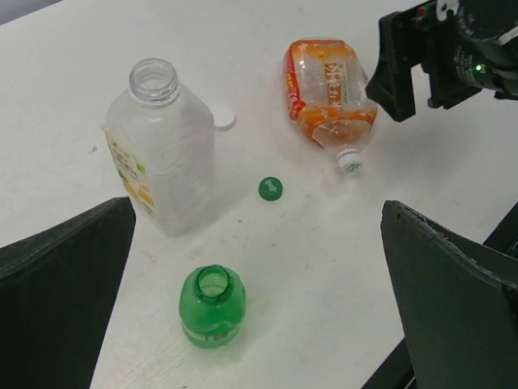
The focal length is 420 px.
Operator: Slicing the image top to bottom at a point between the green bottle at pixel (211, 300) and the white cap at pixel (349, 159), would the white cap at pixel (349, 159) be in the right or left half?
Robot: right
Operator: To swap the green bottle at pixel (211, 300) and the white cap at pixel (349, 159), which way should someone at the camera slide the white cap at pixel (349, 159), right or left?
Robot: left
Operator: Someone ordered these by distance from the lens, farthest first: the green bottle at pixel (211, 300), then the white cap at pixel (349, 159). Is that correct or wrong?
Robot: wrong
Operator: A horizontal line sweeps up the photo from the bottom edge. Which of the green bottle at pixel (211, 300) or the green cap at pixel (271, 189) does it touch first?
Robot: the green bottle
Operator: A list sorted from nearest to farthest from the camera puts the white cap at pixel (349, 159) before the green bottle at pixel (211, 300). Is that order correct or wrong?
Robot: wrong
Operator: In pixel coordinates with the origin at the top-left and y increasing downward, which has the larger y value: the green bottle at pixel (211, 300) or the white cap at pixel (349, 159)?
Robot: the green bottle
